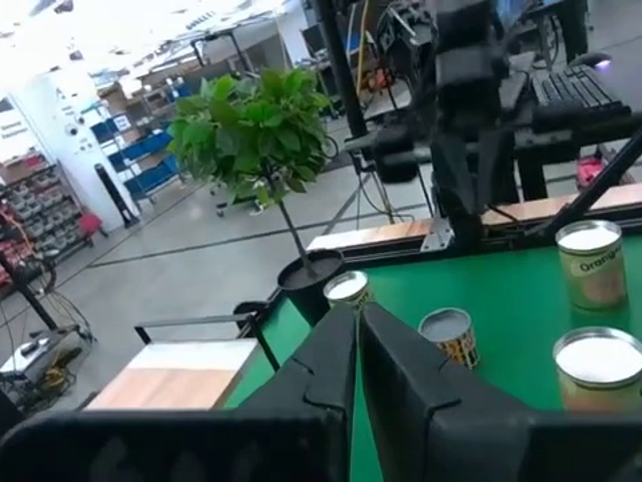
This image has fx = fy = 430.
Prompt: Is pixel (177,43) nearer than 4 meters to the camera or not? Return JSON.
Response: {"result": false}

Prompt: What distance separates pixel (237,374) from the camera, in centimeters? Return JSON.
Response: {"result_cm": 46.1}

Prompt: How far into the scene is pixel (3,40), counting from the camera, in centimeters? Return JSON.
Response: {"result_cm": 426.2}

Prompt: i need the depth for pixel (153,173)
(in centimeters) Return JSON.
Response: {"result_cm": 554.9}

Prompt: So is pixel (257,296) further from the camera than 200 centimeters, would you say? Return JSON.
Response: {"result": true}

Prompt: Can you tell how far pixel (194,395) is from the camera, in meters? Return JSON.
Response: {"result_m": 0.449}

